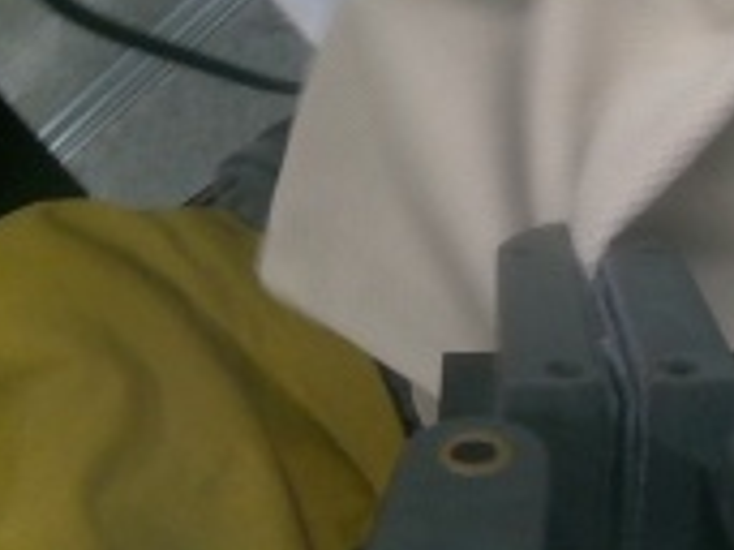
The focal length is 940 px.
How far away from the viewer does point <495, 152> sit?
The estimated depth of point <495, 152> from the camera is 5.2 inches.

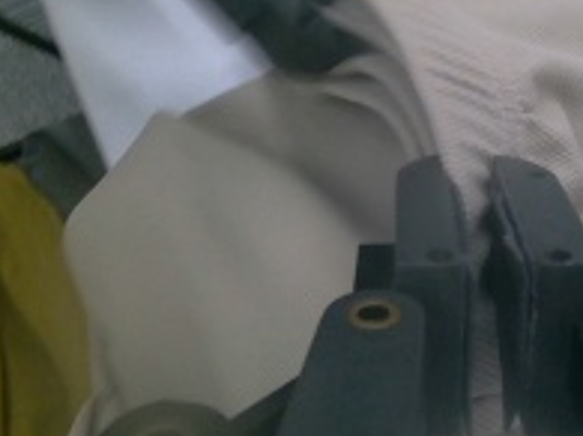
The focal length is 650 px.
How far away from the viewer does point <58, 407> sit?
The estimated depth of point <58, 407> from the camera is 10.7 inches.

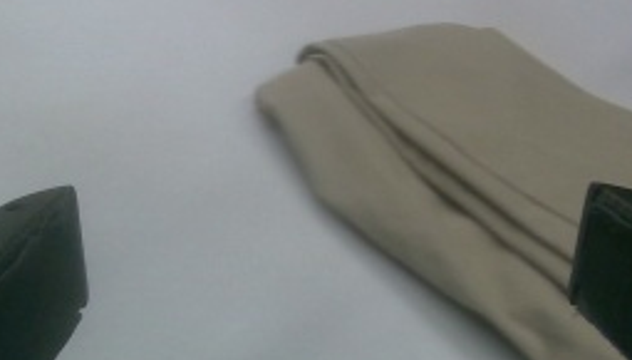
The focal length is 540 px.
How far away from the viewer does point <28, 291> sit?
The estimated depth of point <28, 291> from the camera is 2.8 inches.

